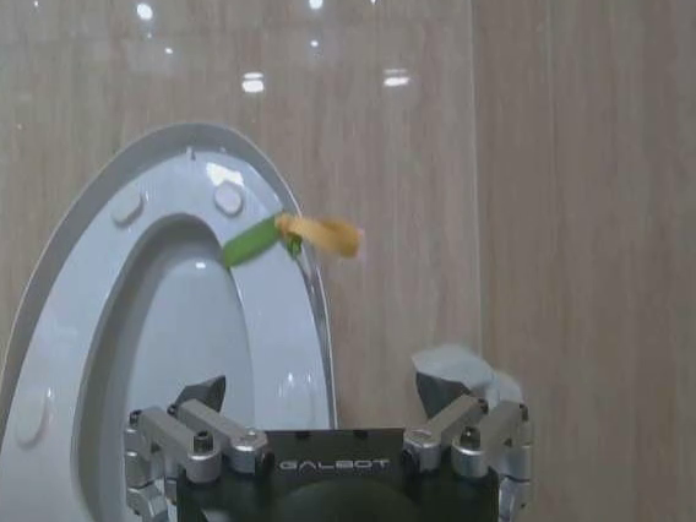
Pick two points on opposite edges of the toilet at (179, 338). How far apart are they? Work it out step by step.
Actual span ≈ 37.5 cm
Opposite edges: (10, 338), (329, 338)
Apparent span = 329 - 10 = 319 px
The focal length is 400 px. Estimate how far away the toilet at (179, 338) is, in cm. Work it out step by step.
Depth = focal length · actual span / apparent span = 400 · 37.5 / 319 = 47.0 cm
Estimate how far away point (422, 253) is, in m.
0.774
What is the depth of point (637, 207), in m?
0.385
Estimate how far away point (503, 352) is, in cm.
67.7
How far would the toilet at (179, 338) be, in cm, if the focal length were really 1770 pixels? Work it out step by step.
Depth = focal length · actual span / apparent span = 1770 · 37.5 / 319 = 208.1 cm
